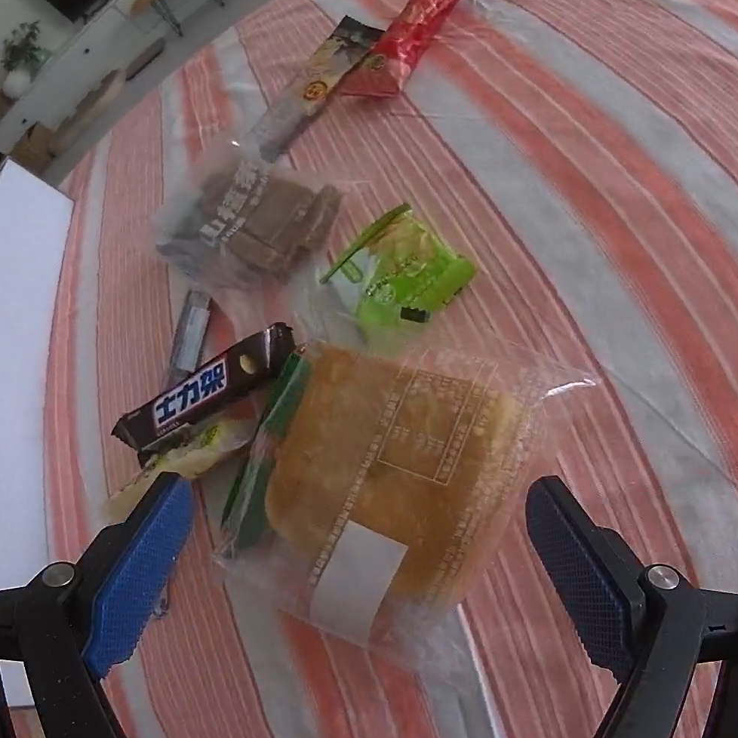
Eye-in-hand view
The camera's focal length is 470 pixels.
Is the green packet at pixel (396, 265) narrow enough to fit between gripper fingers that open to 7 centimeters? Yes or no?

yes

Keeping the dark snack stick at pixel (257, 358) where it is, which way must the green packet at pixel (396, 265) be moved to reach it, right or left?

left

